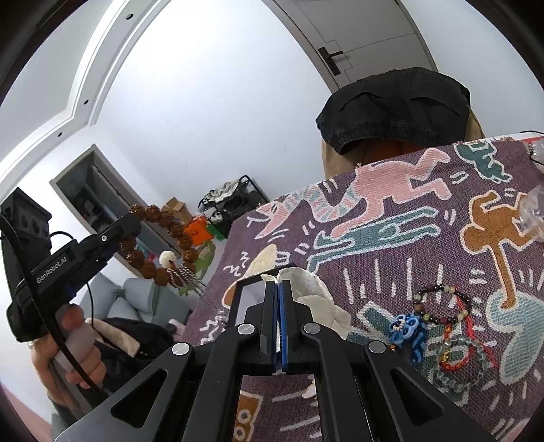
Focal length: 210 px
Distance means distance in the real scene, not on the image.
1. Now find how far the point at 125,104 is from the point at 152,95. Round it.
0.4m.
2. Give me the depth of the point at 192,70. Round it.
1.3m.
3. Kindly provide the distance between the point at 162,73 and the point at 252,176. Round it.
1.4m.
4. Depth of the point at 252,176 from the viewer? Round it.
1.9m.
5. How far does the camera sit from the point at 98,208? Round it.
2.4m.
